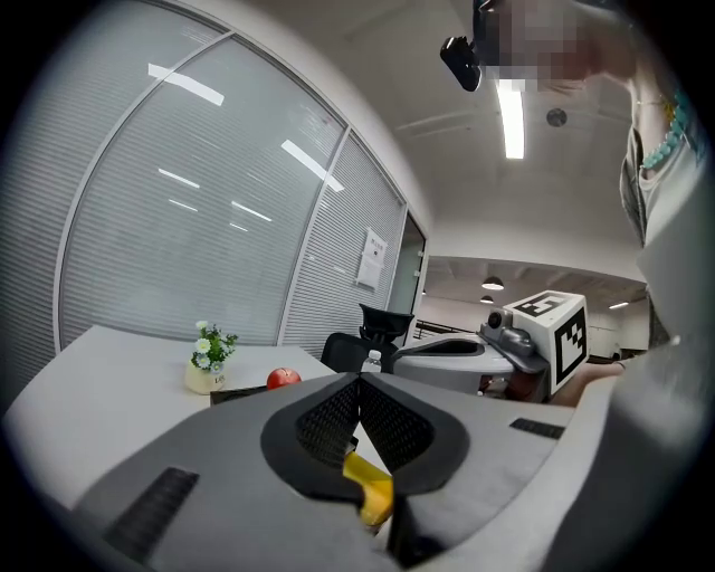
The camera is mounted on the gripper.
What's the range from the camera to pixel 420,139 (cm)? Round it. 178 centimeters
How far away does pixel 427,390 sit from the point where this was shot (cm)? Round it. 8 centimeters
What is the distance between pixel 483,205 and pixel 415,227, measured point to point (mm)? 1447 millimeters
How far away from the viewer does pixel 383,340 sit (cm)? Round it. 98 centimeters
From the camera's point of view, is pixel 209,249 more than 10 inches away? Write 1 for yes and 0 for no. 1
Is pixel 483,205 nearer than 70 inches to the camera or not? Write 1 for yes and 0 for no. 0
